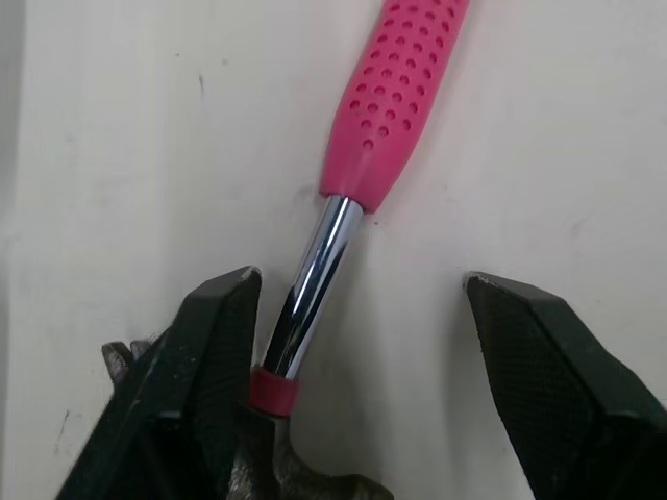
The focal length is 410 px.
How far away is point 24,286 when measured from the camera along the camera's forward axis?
114 mm

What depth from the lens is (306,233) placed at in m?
0.110

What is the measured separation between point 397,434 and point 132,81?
0.126 m

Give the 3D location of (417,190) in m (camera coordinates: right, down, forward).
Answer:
(0.023, -0.017, 0.111)

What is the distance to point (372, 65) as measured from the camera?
103 mm

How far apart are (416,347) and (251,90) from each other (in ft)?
0.283

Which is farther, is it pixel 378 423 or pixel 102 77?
pixel 102 77

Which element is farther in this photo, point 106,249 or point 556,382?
point 106,249

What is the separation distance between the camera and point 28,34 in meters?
0.128

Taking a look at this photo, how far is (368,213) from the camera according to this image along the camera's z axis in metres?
0.103

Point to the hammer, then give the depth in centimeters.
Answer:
(396, 104), 10.0 centimeters

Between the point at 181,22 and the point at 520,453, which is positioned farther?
the point at 181,22

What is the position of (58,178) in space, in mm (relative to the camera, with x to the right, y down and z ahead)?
(-82, -22, 119)

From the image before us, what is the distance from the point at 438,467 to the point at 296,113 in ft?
0.330

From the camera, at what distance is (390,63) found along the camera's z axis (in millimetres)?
102

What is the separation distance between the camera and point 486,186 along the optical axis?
11.1 centimetres

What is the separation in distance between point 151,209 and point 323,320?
0.059 metres

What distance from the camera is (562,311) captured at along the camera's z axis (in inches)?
2.85
